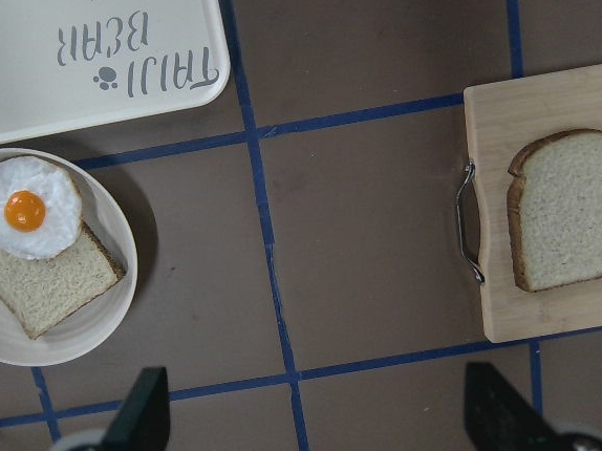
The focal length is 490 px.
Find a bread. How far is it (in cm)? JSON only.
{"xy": [560, 188], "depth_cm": 41.7}
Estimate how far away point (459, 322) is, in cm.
47.0
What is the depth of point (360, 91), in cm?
42.6
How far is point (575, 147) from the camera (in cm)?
41.0
